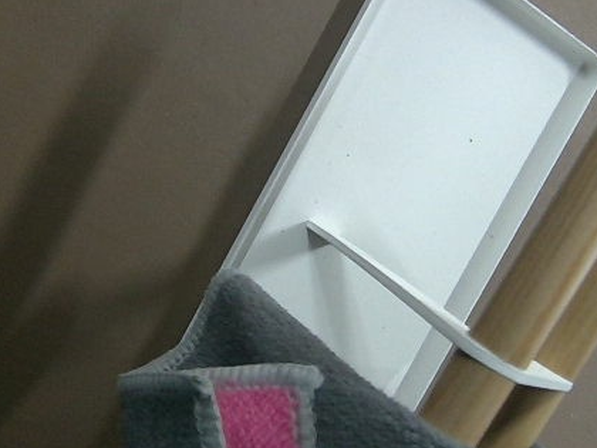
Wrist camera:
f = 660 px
How far off is point (354,326) from whoever took this picture? Tell me briefly.

In this image, the depth of point (354,326) is roughly 28.5cm.

What's the camera's distance to point (131,236)? Use a full sentence.

Judging by eye, point (131,236) is 25.4cm from the camera.

Is point (19,131) or point (417,205) the nearer one? Use a full sentence.

When point (19,131) and point (417,205) are compared by distance to the camera, the closer is point (19,131).

Which object has the greater depth, point (206,151) or point (592,320)? Use a full sentence.

Of point (206,151) and point (592,320), the more distant from the viewpoint is point (206,151).

Need depth of point (323,198) from the camera. Tell me briefly.

The z-distance from the camera to point (323,198) is 27.0cm.

how far away is point (354,326) from point (19,131)
Use a full sentence.

The segment joining point (19,131) and point (354,326) has a length of 15.4cm.

